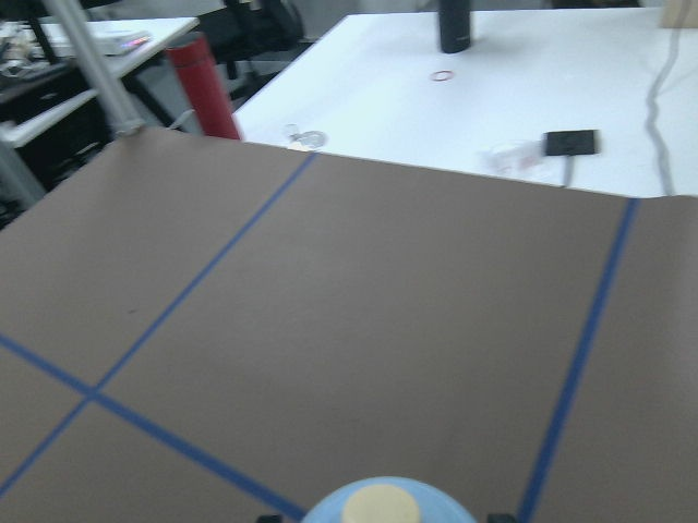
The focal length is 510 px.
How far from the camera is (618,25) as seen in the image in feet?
3.218

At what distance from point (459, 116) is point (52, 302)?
2.228 ft

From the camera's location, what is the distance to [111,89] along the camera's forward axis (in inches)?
32.69

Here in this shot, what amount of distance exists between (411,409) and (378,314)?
104mm

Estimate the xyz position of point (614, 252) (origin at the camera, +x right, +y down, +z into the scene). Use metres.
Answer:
(0.249, -0.011, 0.474)

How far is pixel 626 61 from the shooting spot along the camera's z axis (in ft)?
2.923

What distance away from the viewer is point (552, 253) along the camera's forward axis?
48.9cm

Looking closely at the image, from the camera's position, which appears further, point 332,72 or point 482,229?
point 332,72

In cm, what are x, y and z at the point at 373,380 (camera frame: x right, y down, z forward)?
(2.1, 10.1, 43.4)

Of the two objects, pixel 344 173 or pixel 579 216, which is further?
pixel 344 173

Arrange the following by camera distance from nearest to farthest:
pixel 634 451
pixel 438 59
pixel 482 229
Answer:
1. pixel 634 451
2. pixel 482 229
3. pixel 438 59

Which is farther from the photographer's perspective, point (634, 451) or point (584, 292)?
point (584, 292)

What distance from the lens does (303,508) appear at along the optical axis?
37.1cm

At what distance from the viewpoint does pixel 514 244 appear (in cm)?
50.7

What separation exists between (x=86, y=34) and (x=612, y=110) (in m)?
0.831

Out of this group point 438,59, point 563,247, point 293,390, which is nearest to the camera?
point 293,390

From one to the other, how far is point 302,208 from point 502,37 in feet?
2.298

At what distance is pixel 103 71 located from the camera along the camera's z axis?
81.3 cm

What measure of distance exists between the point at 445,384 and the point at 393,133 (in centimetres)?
56.8

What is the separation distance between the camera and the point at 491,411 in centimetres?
39.3

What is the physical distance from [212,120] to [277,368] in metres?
0.521

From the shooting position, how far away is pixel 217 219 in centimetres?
64.2

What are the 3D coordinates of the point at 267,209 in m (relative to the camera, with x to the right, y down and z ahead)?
(-0.102, -0.068, 0.635)
